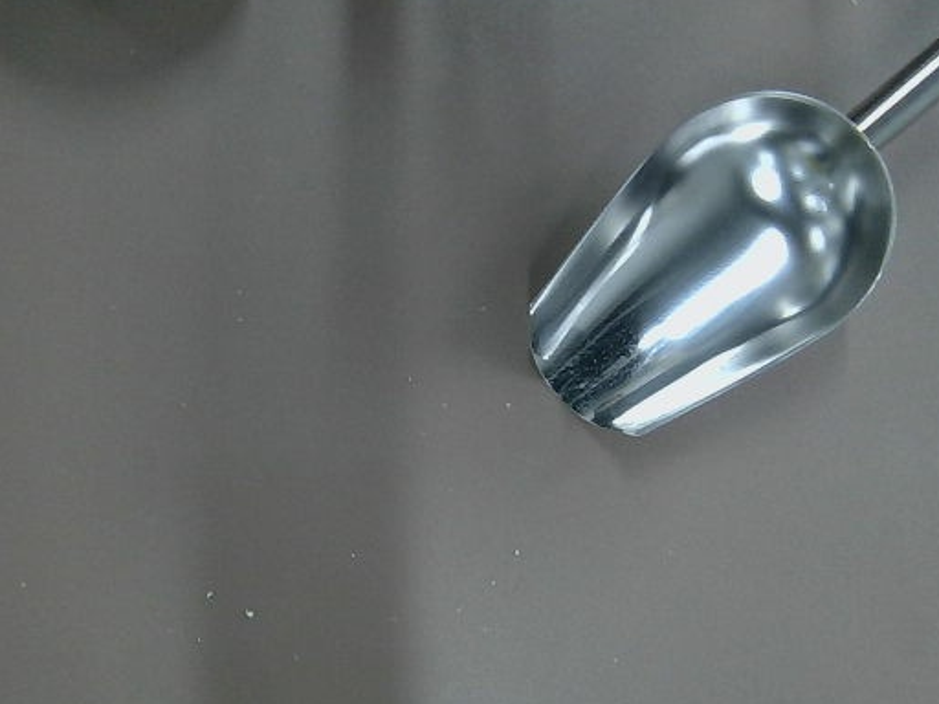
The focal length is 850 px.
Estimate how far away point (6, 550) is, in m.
0.372
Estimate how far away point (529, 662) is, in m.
0.365
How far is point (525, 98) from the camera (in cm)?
36.7
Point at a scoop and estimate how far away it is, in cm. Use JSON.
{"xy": [716, 261], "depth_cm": 34.3}
